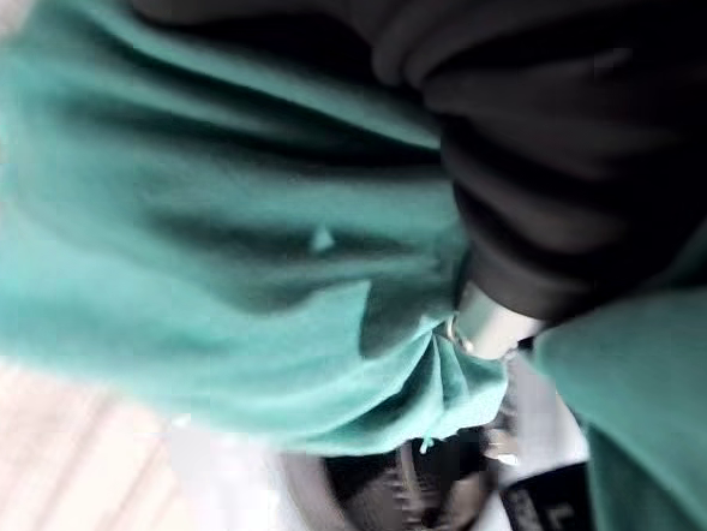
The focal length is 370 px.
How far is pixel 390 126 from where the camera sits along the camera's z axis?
7.9 cm

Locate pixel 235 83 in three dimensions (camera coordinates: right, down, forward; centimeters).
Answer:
(-2.3, -3.6, 7.8)

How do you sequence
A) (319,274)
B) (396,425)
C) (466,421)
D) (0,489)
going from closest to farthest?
(319,274), (396,425), (466,421), (0,489)

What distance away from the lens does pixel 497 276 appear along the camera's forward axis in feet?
0.252

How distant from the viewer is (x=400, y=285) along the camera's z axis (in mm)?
97

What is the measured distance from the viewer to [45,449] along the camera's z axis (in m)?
0.570

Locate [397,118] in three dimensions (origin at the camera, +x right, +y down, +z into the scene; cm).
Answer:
(0.9, -3.0, 7.8)

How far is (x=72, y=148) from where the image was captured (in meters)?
0.093

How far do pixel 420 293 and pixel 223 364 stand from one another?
0.060 m

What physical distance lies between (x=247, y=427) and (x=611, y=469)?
98 mm

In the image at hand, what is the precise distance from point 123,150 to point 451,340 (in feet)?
0.321

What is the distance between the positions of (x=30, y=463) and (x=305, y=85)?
2.466 ft

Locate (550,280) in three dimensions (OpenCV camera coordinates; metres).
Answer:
(0.036, 0.003, 0.067)

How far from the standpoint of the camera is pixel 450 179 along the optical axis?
0.079 metres

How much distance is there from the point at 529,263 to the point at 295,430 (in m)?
0.089

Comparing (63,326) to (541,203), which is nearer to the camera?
(541,203)

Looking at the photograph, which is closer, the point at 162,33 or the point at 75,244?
the point at 162,33

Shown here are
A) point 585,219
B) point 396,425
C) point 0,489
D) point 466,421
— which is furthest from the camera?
point 0,489

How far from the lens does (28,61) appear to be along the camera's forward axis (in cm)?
7.8

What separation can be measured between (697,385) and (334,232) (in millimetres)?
68

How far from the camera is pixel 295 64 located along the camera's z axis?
0.241ft

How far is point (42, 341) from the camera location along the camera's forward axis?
0.118m

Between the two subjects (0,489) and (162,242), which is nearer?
(162,242)
